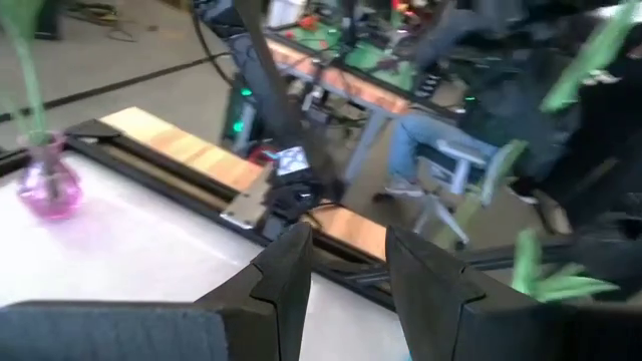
L/R of the green leaf at (x=527, y=246) w.r.t. gripper:
Right.
the vase at (x=50, y=192) camera range:
0.391m.
the vase at (x=50, y=192) horizontal offset from tool tip:
0.343m to the left.
